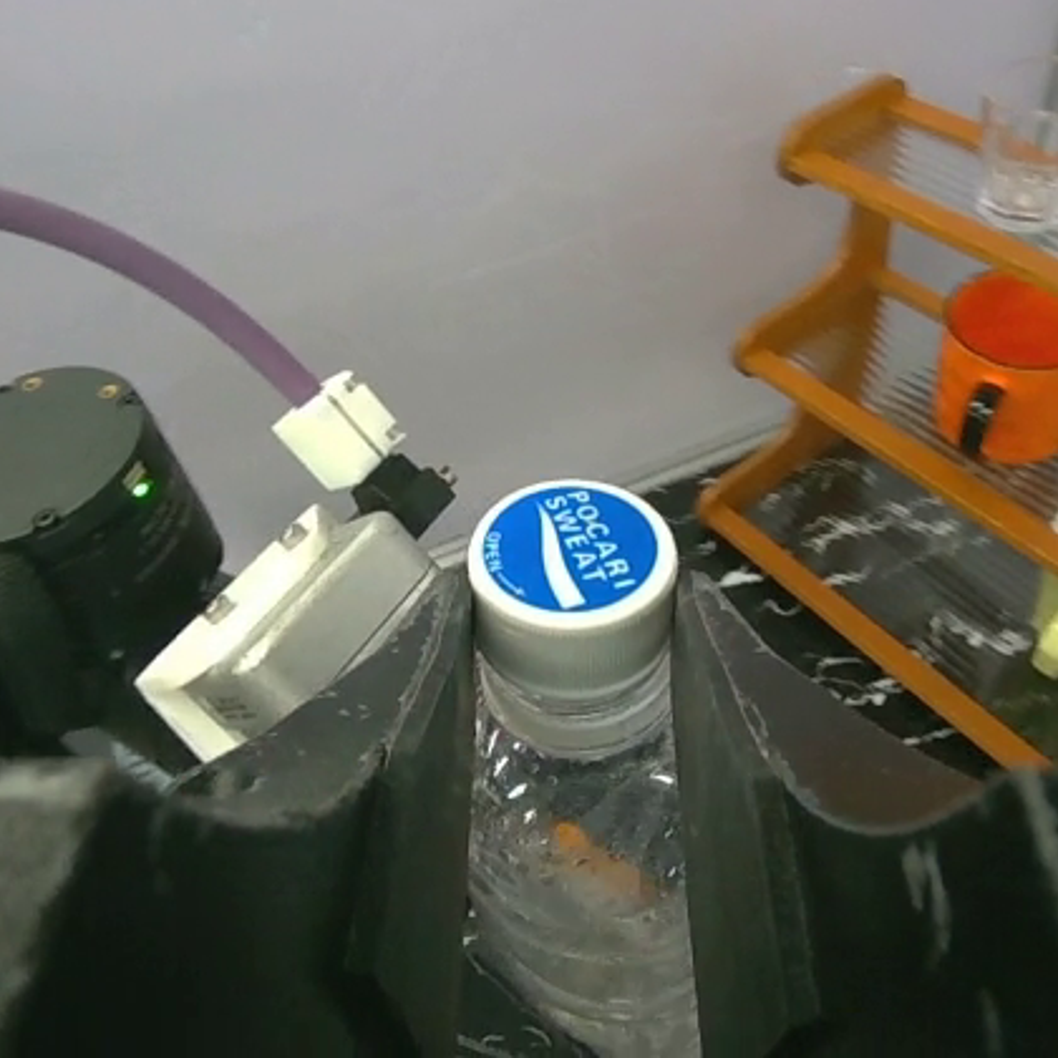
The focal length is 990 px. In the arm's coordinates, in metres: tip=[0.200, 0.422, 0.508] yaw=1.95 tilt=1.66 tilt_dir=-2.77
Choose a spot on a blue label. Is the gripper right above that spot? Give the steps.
Blue label: at (565, 547)
Where the gripper would land: (577, 592)
Offset right in the picture ~ 0.000 m
Offset up in the picture ~ -0.004 m
Picture right, in the arm's axes = (cos(yaw), sin(yaw)) = (cos(1.95), sin(1.95)) = (-0.370, 0.929)
Picture up, in the arm's axes = (-sin(yaw), cos(yaw)) = (-0.929, -0.370)
Move = offset right * picture right + offset up * picture up = 0.000 * (-0.370, 0.929) + (-0.004) * (-0.929, -0.370) = (0.004, 0.001) m
Target = tip + move = (0.200, 0.422) + (0.004, 0.001) = (0.204, 0.423) m
Length of the move = sqrt(0.004**2 + 0.001**2) = 0.004 m
Lined up (within 0.02 m)? 0.004 < 0.02, so yes
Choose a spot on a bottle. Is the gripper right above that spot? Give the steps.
Bottle: at (575, 867)
Where the gripper would land: (577, 592)
Offset right in the picture ~ -0.006 m
Offset up in the picture ~ -0.023 m
Picture right, in the arm's axes = (cos(yaw), sin(yaw)) = (cos(1.95), sin(1.95)) = (-0.370, 0.929)
Picture up, in the arm's axes = (-sin(yaw), cos(yaw)) = (-0.929, -0.370)
Move = offset right * picture right + offset up * picture up = -0.006 * (-0.370, 0.929) + (-0.023) * (-0.929, -0.370) = (0.024, 0.003) m
Target = tip + move = (0.200, 0.422) + (0.024, 0.003) = (0.224, 0.425) m
Length of the move = sqrt(0.024**2 + 0.003**2) = 0.024 m
Lined up (within 0.02 m)? 0.024 >= 0.02, so no
